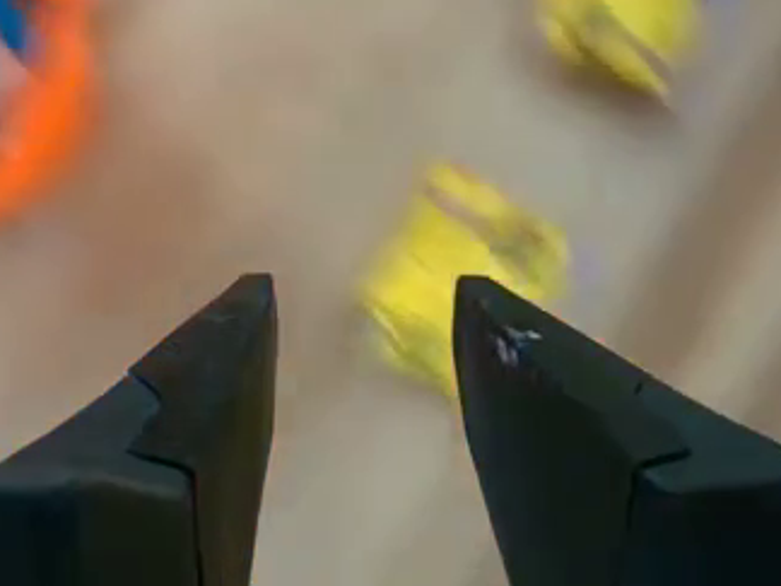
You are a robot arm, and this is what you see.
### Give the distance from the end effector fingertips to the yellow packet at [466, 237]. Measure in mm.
204

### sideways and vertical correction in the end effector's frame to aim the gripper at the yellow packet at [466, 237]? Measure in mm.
right by 53 / down by 70

